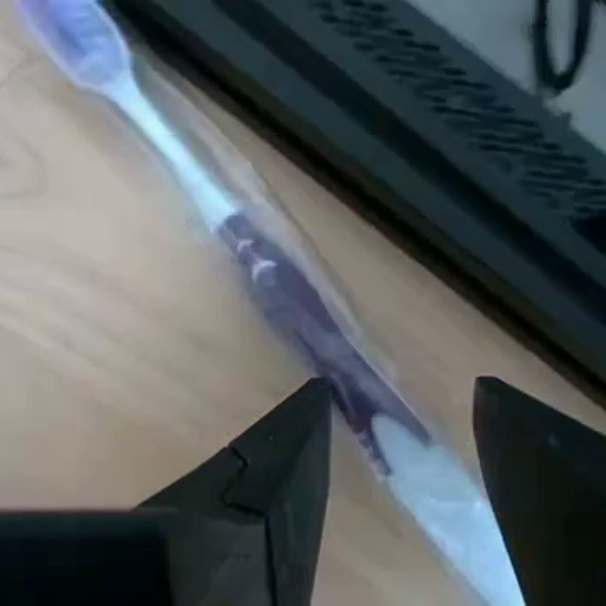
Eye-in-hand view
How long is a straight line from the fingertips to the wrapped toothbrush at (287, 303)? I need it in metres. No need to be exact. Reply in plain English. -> About 0.03 m from the wrapped toothbrush at (287, 303).
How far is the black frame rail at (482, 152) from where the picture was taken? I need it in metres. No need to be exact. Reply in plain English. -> Approximately 0.12 m.
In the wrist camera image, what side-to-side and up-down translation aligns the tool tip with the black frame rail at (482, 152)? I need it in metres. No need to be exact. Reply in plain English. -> That's 0.02 m right and 0.05 m up.
